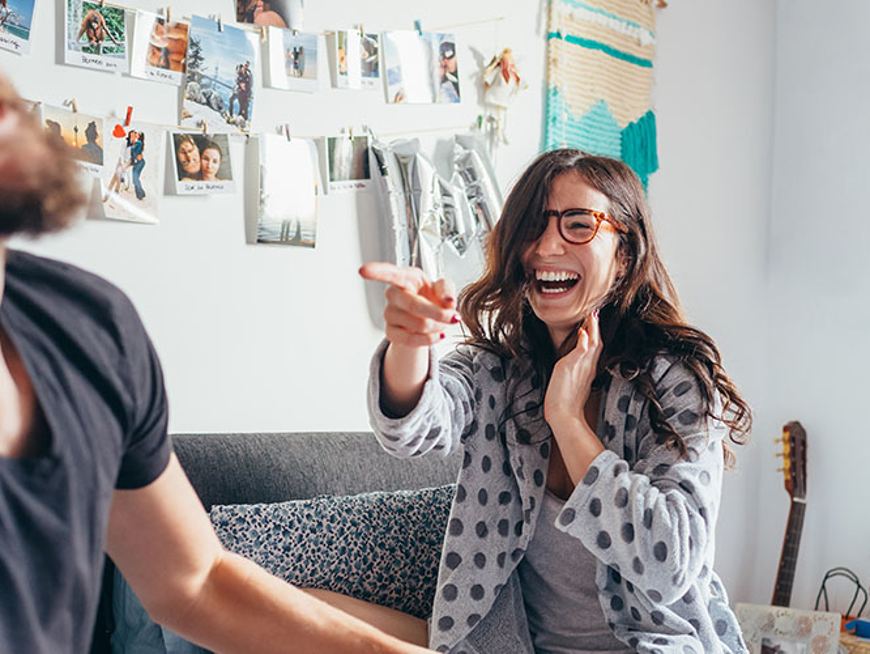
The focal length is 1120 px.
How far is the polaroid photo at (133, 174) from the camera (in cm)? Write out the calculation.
Edge pixels: (136, 125), (129, 222)
Physical span ≈ 18.7 cm
Apparent span = √((136 - 129)² + (222 - 125)²) = 97 px
Distance from the camera = focal length · physical span / apparent span = 1120 · 18.7 / 97 = 215.9 cm
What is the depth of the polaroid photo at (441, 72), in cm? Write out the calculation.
Edge pixels: (439, 33), (449, 104)
Physical span ≈ 17.2 cm
Apparent span = √((449 - 439)² + (104 - 33)²) = 72 px
Distance from the camera = focal length · physical span / apparent span = 1120 · 17.2 / 72 = 267.6 cm
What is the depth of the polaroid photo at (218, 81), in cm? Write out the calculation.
Edge pixels: (227, 24), (213, 131)
Physical span ≈ 22.2 cm
Apparent span = √((227 - 213)² + (131 - 24)²) = 108 px
Distance from the camera = focal length · physical span / apparent span = 1120 · 22.2 / 108 = 230.2 cm
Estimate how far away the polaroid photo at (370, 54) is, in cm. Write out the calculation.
Edge pixels: (368, 32), (370, 83)
Physical span ≈ 11.5 cm
Apparent span = √((370 - 368)² + (83 - 32)²) = 51 px
Distance from the camera = focal length · physical span / apparent span = 1120 · 11.5 / 51 = 252.5 cm
